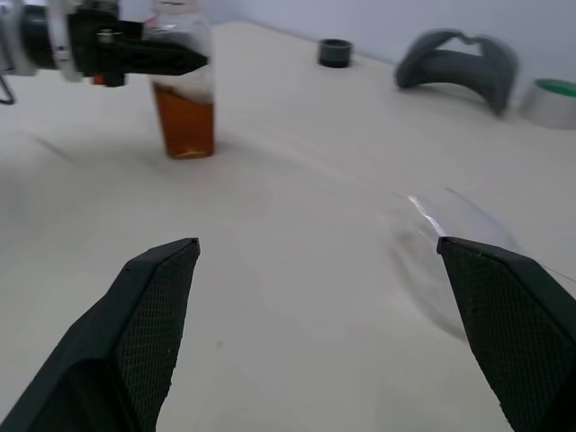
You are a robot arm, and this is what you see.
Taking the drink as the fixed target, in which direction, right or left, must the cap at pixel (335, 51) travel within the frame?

left

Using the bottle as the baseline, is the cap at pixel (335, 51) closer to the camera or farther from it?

farther

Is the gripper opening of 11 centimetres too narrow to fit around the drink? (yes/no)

No

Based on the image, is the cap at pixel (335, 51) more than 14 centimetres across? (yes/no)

No

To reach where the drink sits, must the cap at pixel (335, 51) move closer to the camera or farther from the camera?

closer

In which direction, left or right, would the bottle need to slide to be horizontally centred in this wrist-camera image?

right

